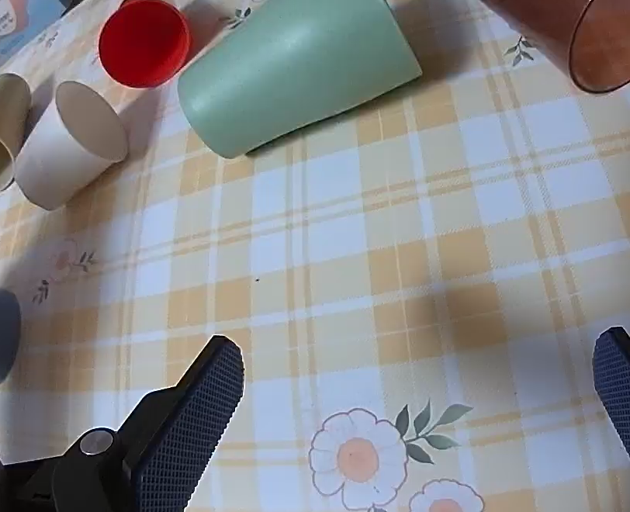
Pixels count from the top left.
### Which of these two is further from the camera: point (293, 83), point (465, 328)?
point (293, 83)

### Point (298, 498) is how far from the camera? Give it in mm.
~173 mm

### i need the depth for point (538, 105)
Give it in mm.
~192 mm

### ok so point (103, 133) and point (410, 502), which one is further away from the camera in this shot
point (103, 133)

